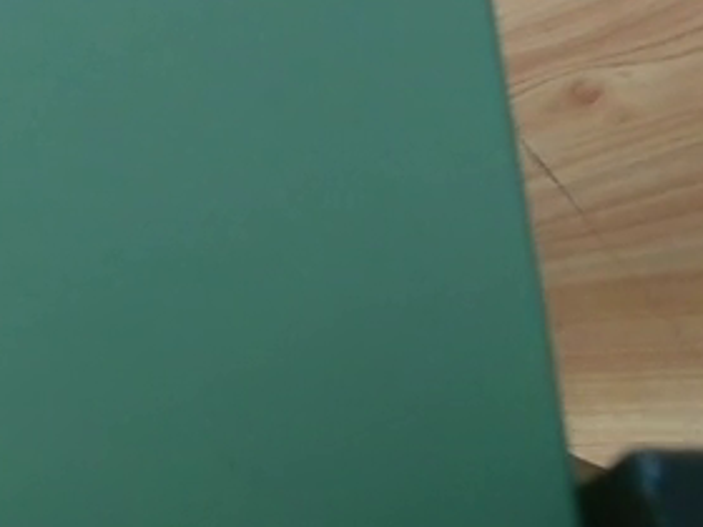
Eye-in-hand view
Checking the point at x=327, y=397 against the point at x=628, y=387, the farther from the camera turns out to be the point at x=628, y=387.
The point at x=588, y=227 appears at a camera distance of 11.4 inches.
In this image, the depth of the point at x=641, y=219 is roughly 11.0 inches.
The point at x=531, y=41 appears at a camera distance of 11.9 inches.
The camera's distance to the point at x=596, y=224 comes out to 11.4 inches.
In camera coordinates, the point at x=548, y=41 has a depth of 11.7 inches.
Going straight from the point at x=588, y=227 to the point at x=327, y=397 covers 10.2 inches.
